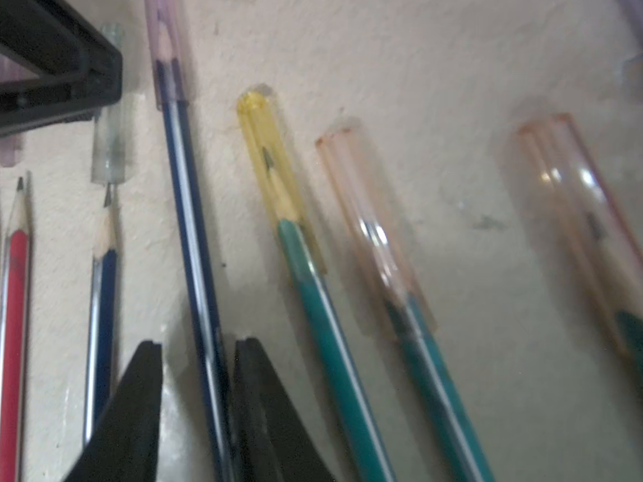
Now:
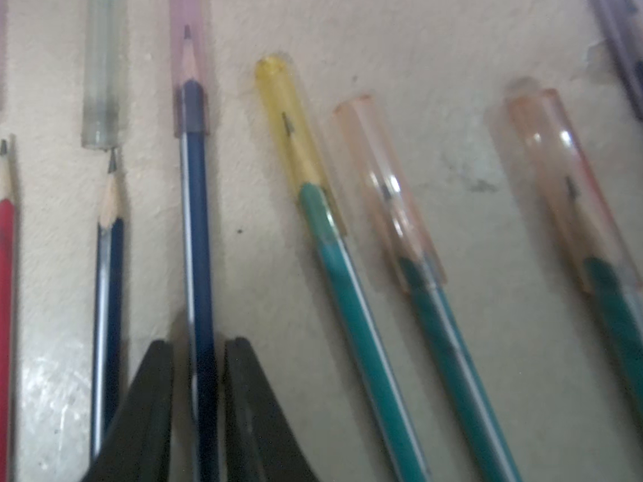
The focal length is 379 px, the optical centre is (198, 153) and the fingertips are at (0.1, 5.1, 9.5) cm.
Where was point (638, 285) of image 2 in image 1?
out of view
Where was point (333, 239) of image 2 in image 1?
[310, 277]
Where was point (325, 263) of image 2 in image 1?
[303, 302]
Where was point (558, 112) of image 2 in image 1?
[574, 140]
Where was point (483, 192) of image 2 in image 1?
[489, 230]
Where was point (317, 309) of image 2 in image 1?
[301, 349]
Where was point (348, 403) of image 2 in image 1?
[334, 452]
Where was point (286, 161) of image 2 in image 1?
[267, 195]
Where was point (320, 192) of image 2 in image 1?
[297, 228]
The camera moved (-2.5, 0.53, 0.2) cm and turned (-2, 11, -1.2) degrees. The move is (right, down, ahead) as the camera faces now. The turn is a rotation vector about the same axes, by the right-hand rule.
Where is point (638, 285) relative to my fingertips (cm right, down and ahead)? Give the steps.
Match in image 1: out of view, so can't triangulate
Estimated depth ~ 8.7 cm
Right of the camera ~ 10.1 cm
Down from the camera ~ 2.8 cm
From the fingertips = (right, down, depth) - fingertips = (10.1, 2.8, 8.7) - (0.1, 5.1, 9.5) = (10.0, -2.3, -0.8) cm
Between the fingers? no
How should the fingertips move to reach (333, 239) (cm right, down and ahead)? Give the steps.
Match in image 1: (310, 277)
Lens distortion: small
Corrected for the turn = (310, 277) rotated by (2, -11, 1.2) degrees = (231, 260)
Parallax in x = 231 - 333 = -102 px
Pixels from centre = 231 - 198 = 33 px
Depth = (focal length * move right - pixels from centre * move ahead) / parallax = (379 * (-2.5) - 33 * 0.2) / (-102) = (-947.5 - 6.6) / (-102) = -954.1 / (-102) = 9.4 cm
Right of the camera = (x - centre x) * depth / focal length = (333 - 198) * 9.4 / 379 = 3.3 cm
Down from the camera = (y - centre y) * depth / focal length = (239 - 153) * 9.4 / 379 = 2.1 cm
From the fingertips = (right, down, depth) - fingertips = (3.3, 2.1, 9.4) - (0.1, 5.1, 9.5) = (3.2, -3.0, -0.1) cm
Between the fingers? no
